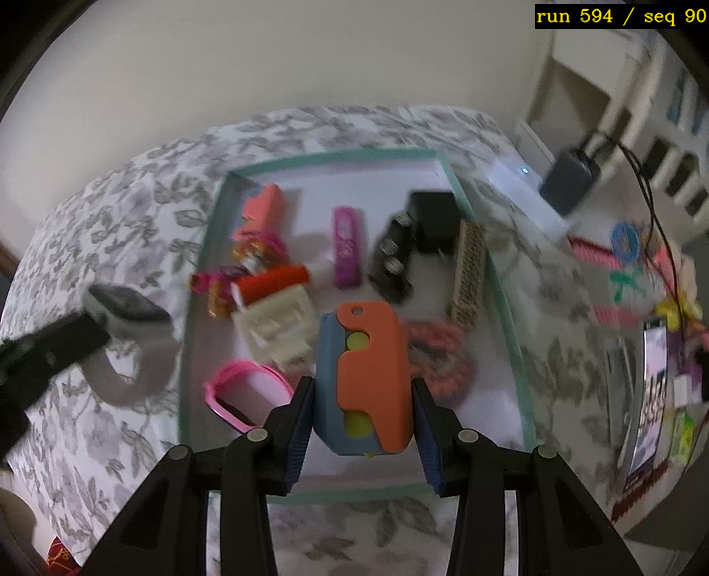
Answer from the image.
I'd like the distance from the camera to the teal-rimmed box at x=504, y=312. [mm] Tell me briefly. About 176 millimeters from the camera.
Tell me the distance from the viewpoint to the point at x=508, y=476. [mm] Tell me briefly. About 62 millimeters from the camera.
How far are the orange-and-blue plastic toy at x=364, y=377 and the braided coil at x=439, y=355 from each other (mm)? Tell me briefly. About 71 millimeters, straight-line.
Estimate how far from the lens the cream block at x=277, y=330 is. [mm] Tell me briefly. I'd estimate 170 millimeters.
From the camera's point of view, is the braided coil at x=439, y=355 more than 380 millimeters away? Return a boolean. false
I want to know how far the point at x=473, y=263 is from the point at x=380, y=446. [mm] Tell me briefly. It comes to 145 millimeters.
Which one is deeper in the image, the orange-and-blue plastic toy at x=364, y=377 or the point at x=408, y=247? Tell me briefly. My answer is the point at x=408, y=247.
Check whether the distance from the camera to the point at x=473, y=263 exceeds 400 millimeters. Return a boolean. false
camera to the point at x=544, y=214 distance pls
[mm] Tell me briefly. 228 millimeters, roughly.
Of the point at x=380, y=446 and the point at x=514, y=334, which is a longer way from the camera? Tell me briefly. The point at x=514, y=334.
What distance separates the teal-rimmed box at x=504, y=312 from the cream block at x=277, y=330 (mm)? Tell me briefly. Approximately 158 millimeters.
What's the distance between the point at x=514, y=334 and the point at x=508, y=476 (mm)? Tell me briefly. The distance is about 126 millimeters.
